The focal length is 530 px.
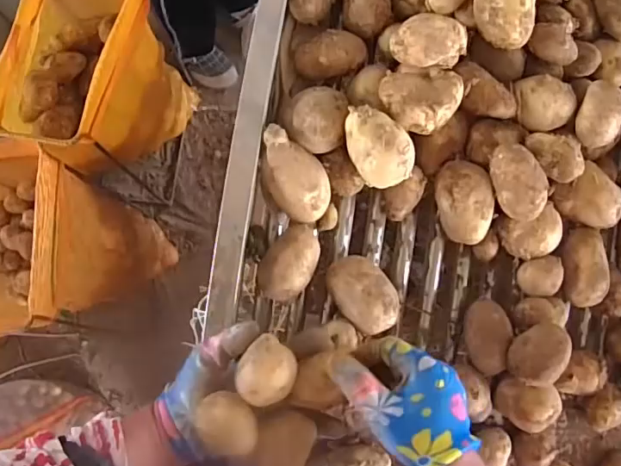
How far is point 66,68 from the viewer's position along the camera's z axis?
871mm

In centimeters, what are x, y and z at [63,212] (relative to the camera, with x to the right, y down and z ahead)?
(-37.8, -3.4, 75.3)

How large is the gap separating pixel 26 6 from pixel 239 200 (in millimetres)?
571

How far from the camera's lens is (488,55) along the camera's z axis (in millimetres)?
509

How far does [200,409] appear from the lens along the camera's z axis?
1.255ft

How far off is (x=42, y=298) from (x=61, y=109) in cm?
39.0

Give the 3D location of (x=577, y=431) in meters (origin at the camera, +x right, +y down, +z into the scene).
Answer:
(0.324, 0.235, 0.548)

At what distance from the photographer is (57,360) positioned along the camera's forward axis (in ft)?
3.827

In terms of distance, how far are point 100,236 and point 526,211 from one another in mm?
753

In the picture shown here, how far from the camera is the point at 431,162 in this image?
0.502 m

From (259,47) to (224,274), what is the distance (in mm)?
213

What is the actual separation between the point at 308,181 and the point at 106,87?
1.370ft

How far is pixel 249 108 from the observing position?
46.7cm

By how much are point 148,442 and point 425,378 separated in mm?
222

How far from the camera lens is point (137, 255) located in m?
1.096

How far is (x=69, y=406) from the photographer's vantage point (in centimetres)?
107.0

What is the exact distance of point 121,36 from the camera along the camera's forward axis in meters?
0.719

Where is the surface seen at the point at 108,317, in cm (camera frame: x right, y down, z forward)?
(-48.5, 20.0, 119.9)
